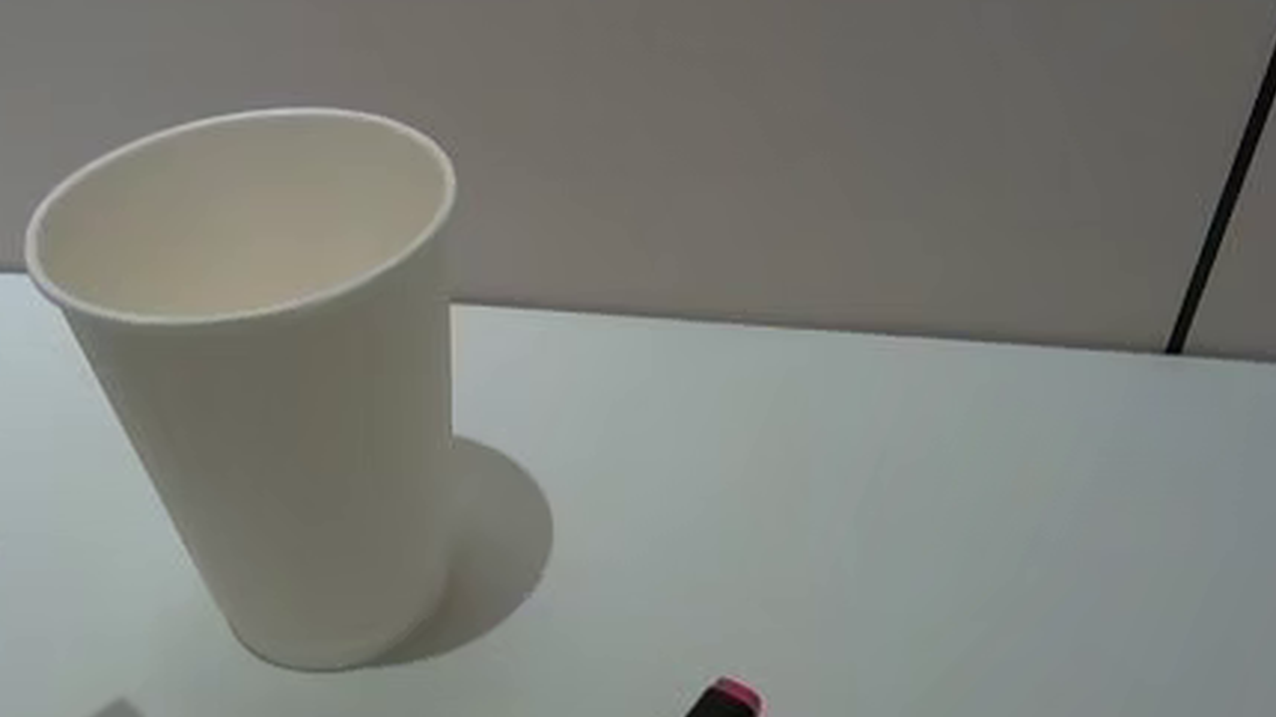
How wide must the gripper open to fit around the cup? Use a full sentence.
Answer:
In reality, the cup is 7.4 centimeters wide.
How far away from the viewer does the cup sit? Use a full sentence.
Answer:
Looking through the camera, the cup is about 29.0 centimeters away.
wondering how long the cup is
Use a full sentence.
Answer:
In the real world, the longest dimension of the cup is about 12.5 centimeters.
